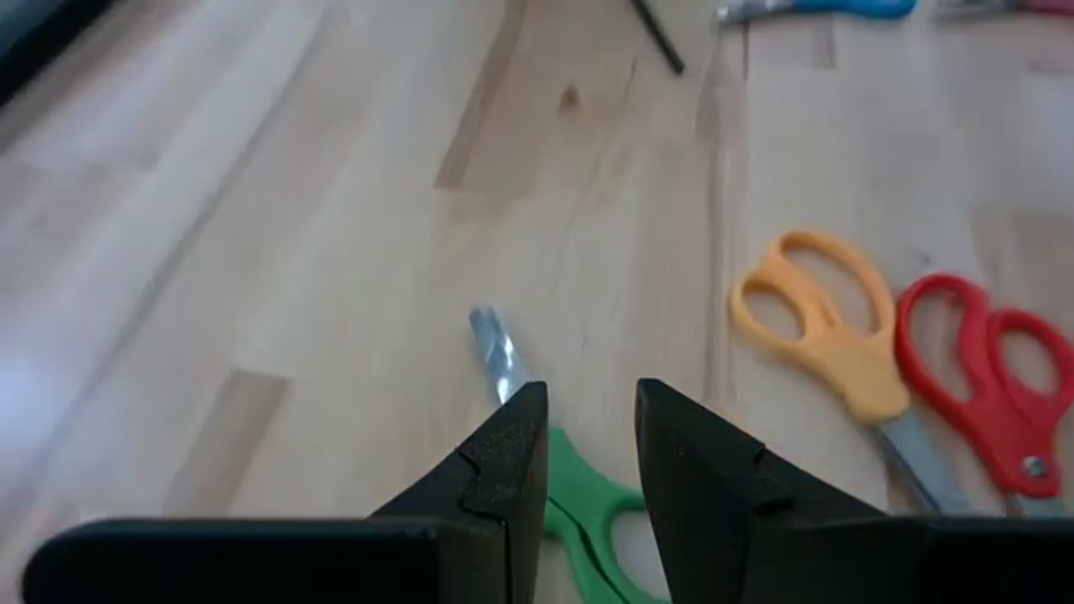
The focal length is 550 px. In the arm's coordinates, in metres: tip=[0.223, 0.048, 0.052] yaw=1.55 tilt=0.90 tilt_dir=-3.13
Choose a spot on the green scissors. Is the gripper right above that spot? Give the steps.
Green scissors: at (586, 502)
Where the gripper would land: (584, 482)
Error right in the picture ≈ 0.001 m
Error up in the picture ≈ -0.006 m
Picture right, in the arm's axes = (cos(yaw), sin(yaw)) = (cos(1.55), sin(1.55)) = (0.021, 1.000)
Picture up, in the arm's axes = (-sin(yaw), cos(yaw)) = (-1.000, 0.021)
Move = error right × picture right + error up × picture up = 0.001 × (0.021, 1.000) + (-0.006) × (-1.000, 0.021) = (0.006, 0.001) m
New position = tip + move = (0.223, 0.048) + (0.006, 0.001) = (0.229, 0.049) m
Distance to move = √(0.006² + 0.001²) = 0.006 m
Lined up (within 0.02 m)? 0.006 < 0.02, so yes
